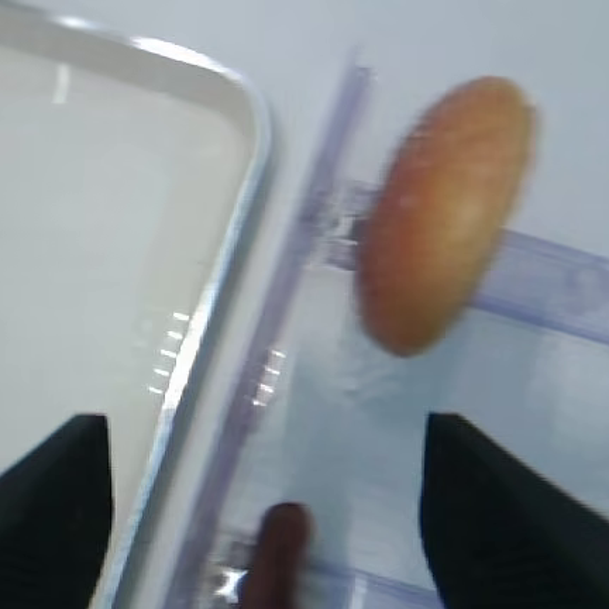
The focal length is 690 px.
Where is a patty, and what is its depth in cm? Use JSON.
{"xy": [265, 587], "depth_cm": 24.9}
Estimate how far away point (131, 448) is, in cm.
26.9
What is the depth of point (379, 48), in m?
0.271
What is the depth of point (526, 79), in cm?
27.3
